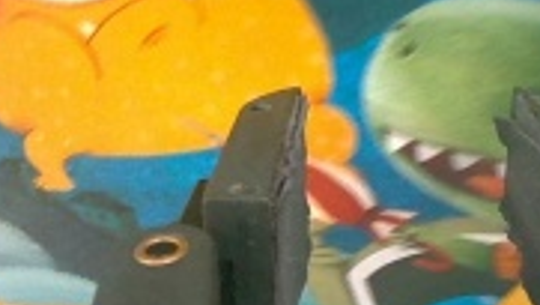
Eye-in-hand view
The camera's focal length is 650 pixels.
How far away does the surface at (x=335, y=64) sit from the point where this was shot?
10.8 centimeters
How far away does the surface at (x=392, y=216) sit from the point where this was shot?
13.1 centimeters
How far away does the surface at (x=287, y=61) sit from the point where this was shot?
11.0 centimeters
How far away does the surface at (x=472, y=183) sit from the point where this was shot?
11.8 centimeters
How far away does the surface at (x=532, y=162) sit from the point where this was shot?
8.6 centimeters
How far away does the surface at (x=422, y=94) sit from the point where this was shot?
10.7 centimeters
